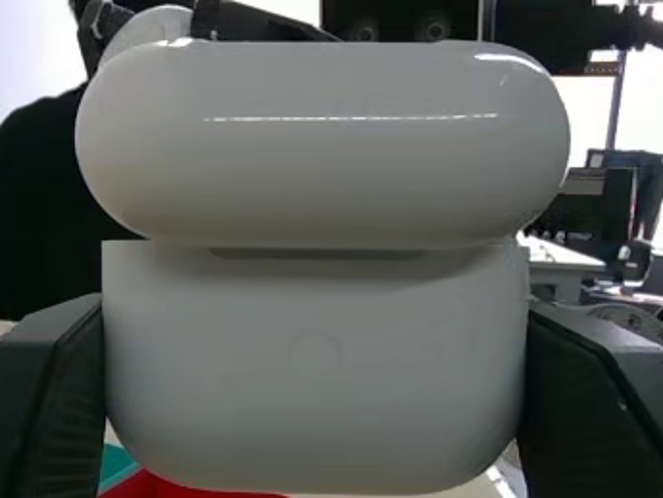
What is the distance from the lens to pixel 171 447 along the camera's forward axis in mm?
86

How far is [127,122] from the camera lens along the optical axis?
0.254ft

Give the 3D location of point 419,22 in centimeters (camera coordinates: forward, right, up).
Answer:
(19.5, 2.2, 5.7)

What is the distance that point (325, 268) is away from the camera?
8.6cm

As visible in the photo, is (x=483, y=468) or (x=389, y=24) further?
(x=389, y=24)

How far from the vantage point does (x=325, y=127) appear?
3.01 inches

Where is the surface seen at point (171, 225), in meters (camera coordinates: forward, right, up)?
(0.081, -0.017, 0.002)

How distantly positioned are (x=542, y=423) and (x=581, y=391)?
0.033 feet

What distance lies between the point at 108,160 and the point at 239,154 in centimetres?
1.4

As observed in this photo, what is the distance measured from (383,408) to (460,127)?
32 mm

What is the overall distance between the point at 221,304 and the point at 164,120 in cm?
2.2

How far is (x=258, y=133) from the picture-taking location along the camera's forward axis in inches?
3.00

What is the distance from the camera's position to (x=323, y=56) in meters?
0.08

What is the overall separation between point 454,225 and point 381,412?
22 mm

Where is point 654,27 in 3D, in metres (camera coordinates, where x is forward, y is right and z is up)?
(0.175, 0.071, 0.049)

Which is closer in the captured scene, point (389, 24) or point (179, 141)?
point (179, 141)

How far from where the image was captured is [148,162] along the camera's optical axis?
0.253ft

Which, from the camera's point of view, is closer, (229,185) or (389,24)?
(229,185)

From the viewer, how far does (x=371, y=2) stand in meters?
0.20

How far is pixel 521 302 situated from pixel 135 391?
4.6 cm

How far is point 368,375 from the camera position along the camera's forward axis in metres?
0.09
